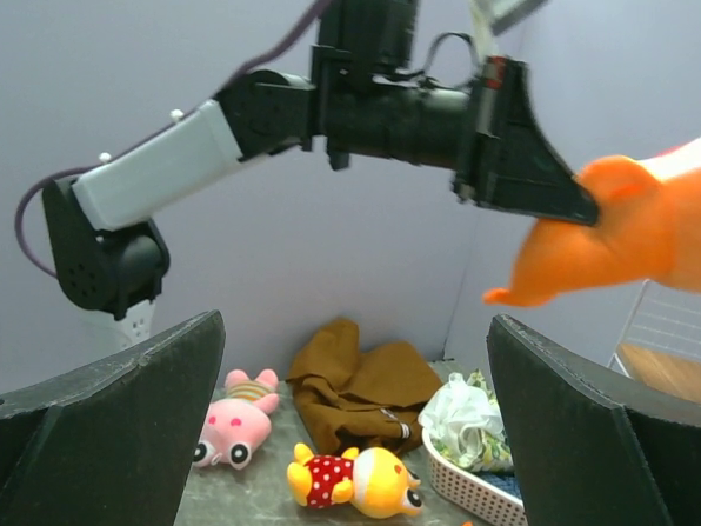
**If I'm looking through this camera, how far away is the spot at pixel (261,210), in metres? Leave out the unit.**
0.856

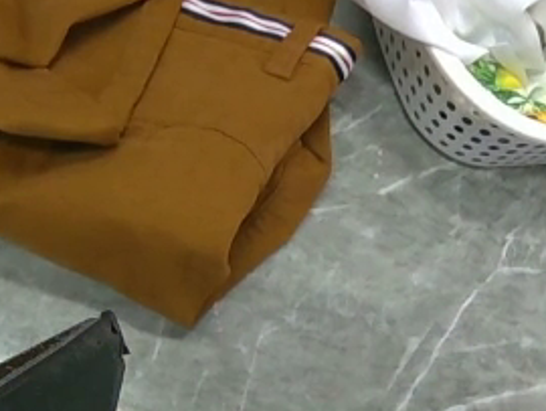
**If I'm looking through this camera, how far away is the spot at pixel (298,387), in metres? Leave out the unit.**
0.393

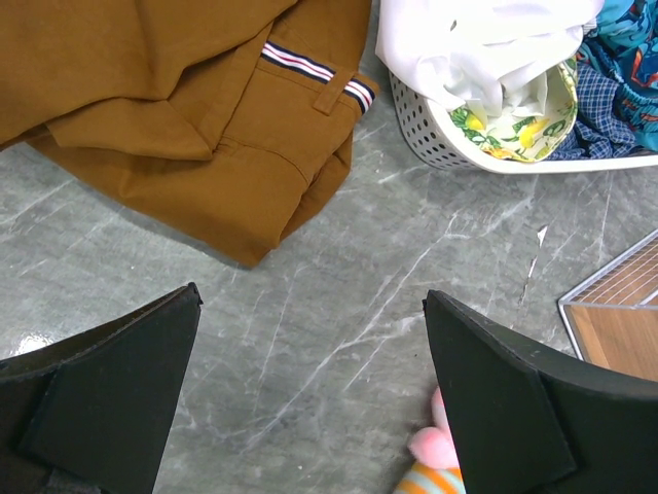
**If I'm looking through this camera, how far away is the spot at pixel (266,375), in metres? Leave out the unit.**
0.321

